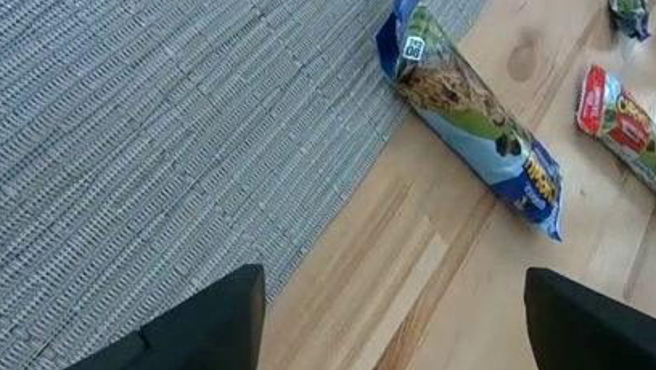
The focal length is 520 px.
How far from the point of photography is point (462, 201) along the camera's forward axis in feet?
0.721

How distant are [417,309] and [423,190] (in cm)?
4.7

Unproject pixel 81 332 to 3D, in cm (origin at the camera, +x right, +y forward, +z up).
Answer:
(-6.1, 13.0, -3.6)

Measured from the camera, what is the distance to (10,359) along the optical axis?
0.396 ft

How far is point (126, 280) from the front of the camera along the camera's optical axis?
0.137 metres

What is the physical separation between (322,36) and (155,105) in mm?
66

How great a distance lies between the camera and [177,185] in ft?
0.485

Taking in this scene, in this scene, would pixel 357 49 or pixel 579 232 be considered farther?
pixel 579 232

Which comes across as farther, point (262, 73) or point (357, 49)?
point (357, 49)

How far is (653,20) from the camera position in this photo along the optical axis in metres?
0.358

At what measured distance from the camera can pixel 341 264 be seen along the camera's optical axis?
7.07 inches

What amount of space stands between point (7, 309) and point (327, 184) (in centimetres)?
9.7

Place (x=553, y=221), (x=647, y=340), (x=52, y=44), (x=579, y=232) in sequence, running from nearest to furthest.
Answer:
(x=647, y=340)
(x=52, y=44)
(x=553, y=221)
(x=579, y=232)

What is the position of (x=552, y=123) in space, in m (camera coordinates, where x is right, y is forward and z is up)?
(0.118, 0.269, 0.033)

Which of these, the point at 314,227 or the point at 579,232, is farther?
the point at 579,232

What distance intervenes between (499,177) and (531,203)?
0.024 m

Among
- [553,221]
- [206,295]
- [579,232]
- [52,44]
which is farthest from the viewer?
[579,232]

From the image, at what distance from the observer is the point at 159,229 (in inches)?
5.66

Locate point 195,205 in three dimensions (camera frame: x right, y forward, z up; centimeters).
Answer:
(-3.8, 15.0, -0.6)

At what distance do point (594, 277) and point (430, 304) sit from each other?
134mm

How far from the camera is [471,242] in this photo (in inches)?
8.71

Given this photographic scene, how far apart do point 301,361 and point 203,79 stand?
92 millimetres

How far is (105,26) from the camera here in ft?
0.459
